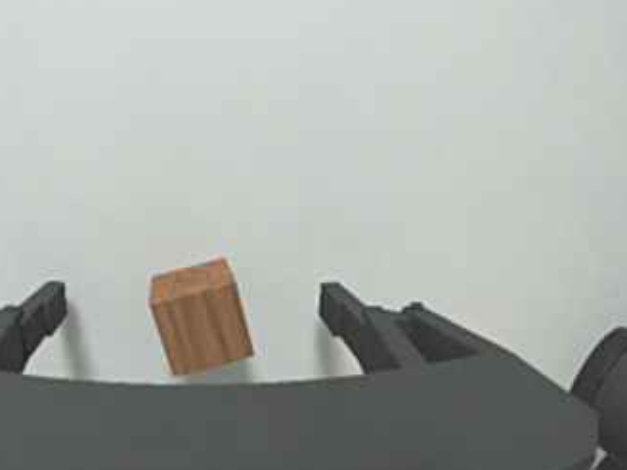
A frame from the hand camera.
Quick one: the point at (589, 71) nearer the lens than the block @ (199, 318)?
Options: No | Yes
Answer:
No
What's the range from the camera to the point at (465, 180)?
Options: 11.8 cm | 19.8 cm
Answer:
19.8 cm
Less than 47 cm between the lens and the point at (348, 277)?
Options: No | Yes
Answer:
Yes
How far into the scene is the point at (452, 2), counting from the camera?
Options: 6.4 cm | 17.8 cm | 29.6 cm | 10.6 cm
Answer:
17.8 cm
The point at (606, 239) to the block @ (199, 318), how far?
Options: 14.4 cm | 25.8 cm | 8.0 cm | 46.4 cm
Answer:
25.8 cm
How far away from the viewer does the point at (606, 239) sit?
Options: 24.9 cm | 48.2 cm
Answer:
24.9 cm
